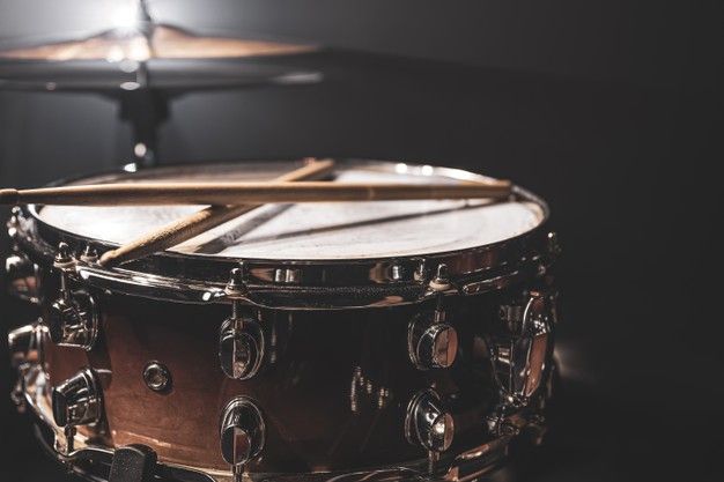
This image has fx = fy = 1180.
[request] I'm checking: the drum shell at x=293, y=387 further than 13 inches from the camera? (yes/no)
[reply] yes
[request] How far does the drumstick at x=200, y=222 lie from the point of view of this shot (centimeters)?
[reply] 82.1 centimeters
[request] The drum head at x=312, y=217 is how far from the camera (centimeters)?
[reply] 92.7 centimeters
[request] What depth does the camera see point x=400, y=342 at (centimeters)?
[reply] 79.5 centimeters
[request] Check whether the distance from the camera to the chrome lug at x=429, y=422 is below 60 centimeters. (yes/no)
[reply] no
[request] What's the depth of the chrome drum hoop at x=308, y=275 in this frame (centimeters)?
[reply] 76.5 centimeters
